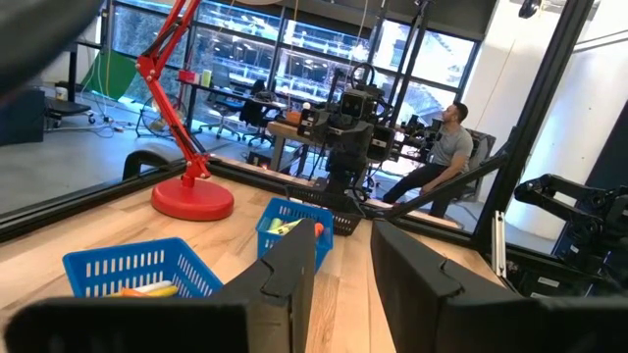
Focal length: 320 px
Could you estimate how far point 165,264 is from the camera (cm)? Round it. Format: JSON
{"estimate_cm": 36}
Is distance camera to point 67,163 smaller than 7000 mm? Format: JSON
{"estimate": true}
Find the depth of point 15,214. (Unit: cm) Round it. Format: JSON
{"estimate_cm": 40}
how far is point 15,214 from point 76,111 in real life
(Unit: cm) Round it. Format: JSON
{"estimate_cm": 385}
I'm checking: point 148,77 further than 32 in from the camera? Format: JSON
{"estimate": false}
